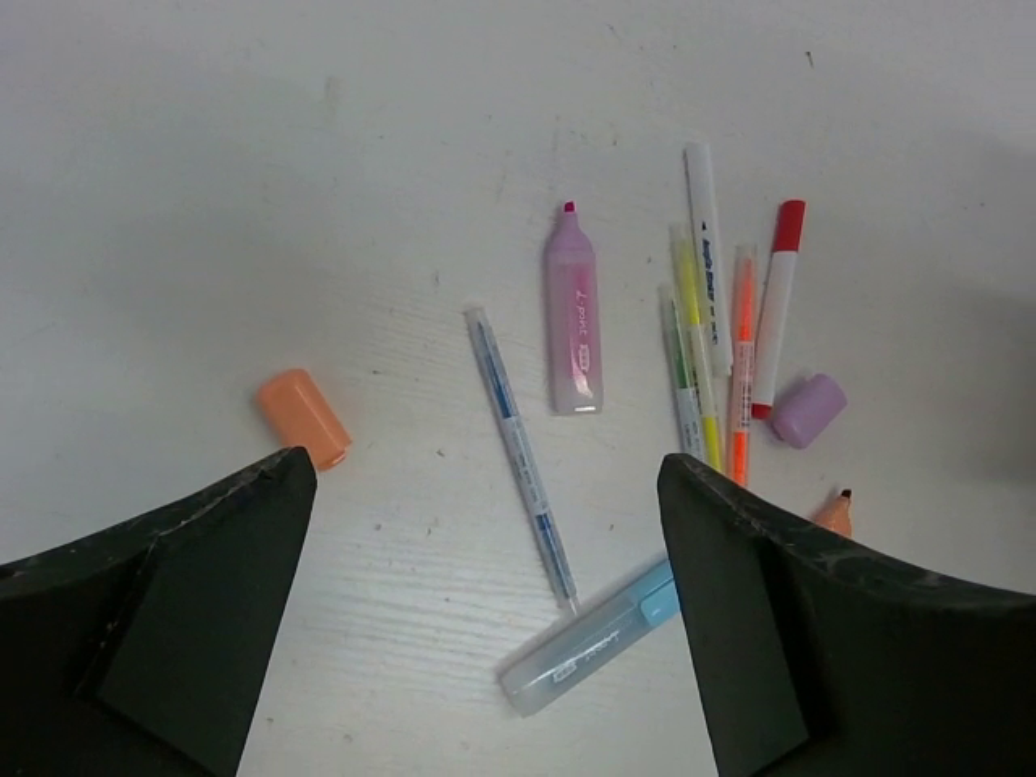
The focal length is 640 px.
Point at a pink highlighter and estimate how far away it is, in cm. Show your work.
Position in the image: (577, 381)
Edges: (566, 203), (578, 411)
Apparent span = √((578 - 566)² + (411 - 203)²) = 208 px
True span ≈ 10.2 cm
Depth = focal length · true span / apparent span = 640 · 10.2 / 208 = 31.4 cm
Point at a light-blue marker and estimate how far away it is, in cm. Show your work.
Position in the image: (488, 355)
Edges: (472, 308), (572, 613)
Apparent span = √((572 - 472)² + (613 - 308)²) = 321 px
True span ≈ 15.5 cm
Depth = focal length · true span / apparent span = 640 · 15.5 / 321 = 30.9 cm
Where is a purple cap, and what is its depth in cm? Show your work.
Position in the image: (803, 413)
Edges: (780, 437), (835, 382)
Apparent span = √((835 - 780)² + (437 - 382)²) = 78 px
True span ≈ 4.3 cm
Depth = focal length · true span / apparent span = 640 · 4.3 / 78 = 35.3 cm
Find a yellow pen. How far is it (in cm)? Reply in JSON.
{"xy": [682, 242], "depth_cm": 33.4}
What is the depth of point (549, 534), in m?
0.304
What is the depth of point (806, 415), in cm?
33.6
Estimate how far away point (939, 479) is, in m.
0.380
